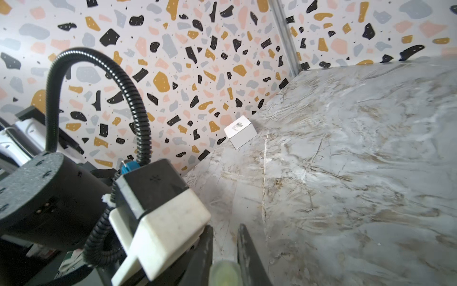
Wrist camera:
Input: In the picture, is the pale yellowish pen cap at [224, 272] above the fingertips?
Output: No
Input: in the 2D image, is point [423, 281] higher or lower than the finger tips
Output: Lower
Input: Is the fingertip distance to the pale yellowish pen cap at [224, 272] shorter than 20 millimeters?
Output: No
